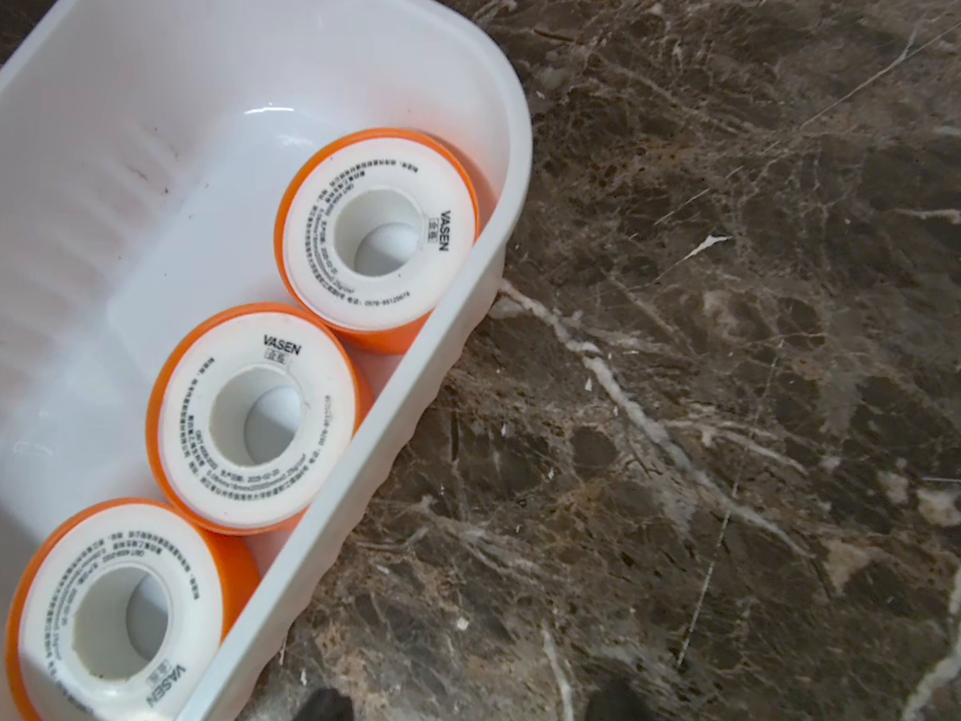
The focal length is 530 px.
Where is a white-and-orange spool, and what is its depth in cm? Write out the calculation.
Pixel: (378, 221)
Edge pixels: (317, 314), (433, 139)
Apparent span = sqrt((433 - 317)^2 + (314 - 139)^2) = 210 px
Actual span ≈ 7.0 cm
Depth = focal length * actual span / apparent span = 530 * 7.0 / 210 = 17.7 cm
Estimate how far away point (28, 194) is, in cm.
18.2
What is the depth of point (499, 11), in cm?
23.1
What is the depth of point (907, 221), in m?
0.193
